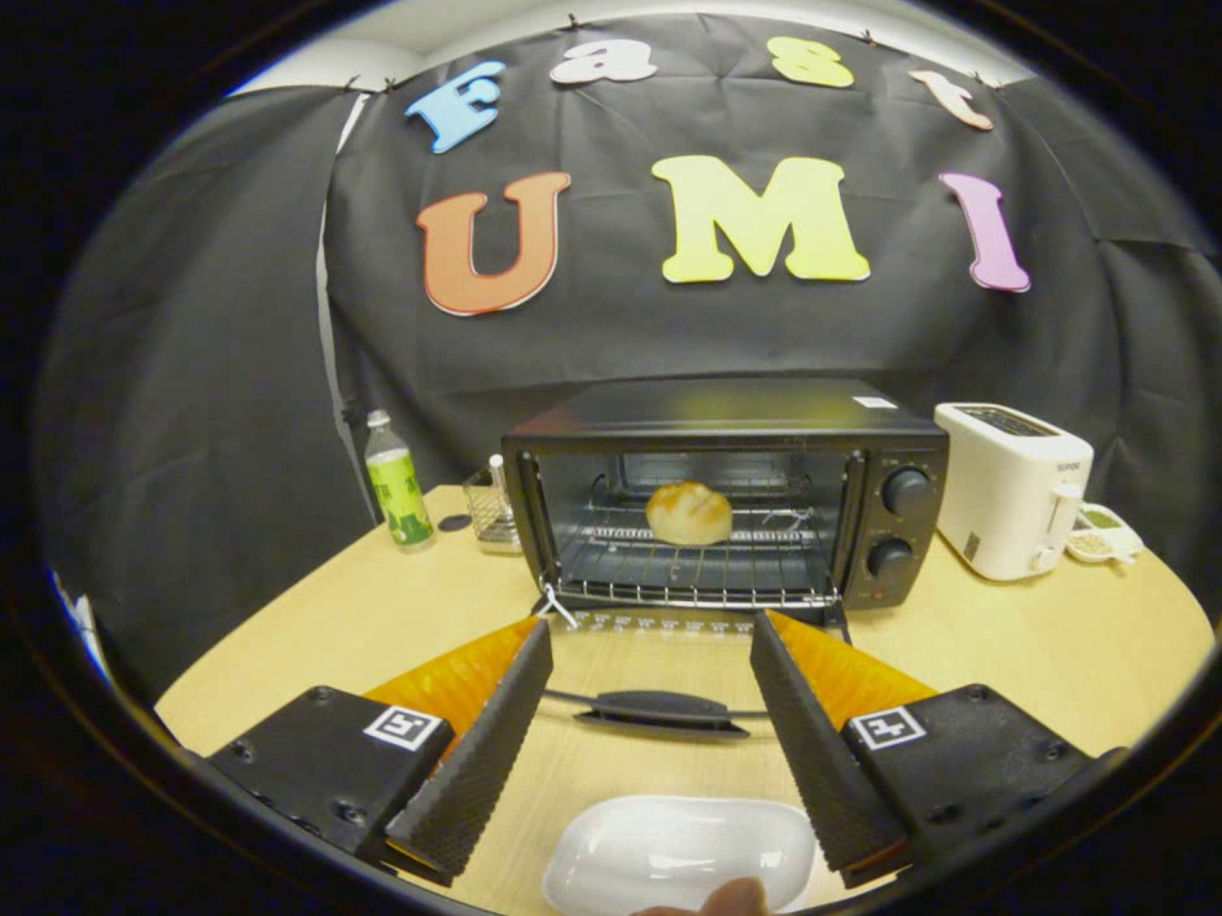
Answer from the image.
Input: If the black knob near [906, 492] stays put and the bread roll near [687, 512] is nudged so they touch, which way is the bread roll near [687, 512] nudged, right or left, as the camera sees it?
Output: right
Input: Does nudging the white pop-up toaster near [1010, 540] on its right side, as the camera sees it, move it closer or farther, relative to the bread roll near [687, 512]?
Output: closer
